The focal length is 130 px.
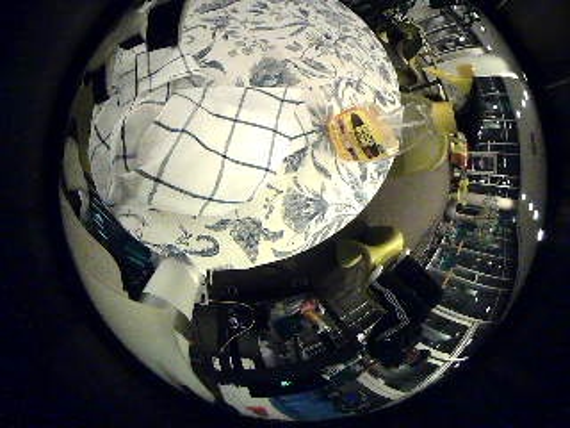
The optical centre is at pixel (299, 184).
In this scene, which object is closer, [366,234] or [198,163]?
[198,163]

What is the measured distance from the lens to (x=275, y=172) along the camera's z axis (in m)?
0.190

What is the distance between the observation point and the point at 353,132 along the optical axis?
19.2cm

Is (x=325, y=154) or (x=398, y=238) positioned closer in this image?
(x=325, y=154)

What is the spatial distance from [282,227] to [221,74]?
0.281 metres

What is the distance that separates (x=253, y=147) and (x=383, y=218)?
194.2 cm

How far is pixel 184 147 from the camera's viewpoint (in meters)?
0.102

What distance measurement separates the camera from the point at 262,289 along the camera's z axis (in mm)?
1075

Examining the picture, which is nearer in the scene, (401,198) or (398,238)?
(398,238)

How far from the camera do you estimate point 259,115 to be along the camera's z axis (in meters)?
0.173

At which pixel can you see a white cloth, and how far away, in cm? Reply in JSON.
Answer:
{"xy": [205, 143], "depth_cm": 12.4}

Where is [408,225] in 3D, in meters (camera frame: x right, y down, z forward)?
(1.925, 0.848, 1.955)

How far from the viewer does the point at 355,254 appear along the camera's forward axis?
1.363m

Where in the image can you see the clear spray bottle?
[360, 134]

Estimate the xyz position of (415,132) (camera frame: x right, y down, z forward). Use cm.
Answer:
(12.9, -5.3, 11.9)

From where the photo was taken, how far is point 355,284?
1.634 meters

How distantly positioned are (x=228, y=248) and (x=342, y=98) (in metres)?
0.358

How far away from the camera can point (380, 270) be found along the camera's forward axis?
79.8cm

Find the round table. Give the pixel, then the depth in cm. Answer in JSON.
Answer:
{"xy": [303, 209], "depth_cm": 23.4}

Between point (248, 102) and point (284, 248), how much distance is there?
9.66 inches
